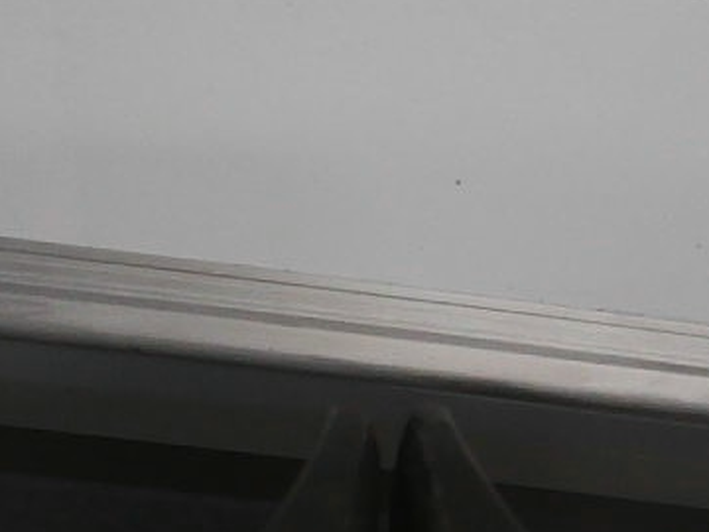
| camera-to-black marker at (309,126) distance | no black marker visible |
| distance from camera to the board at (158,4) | 0.208 metres |
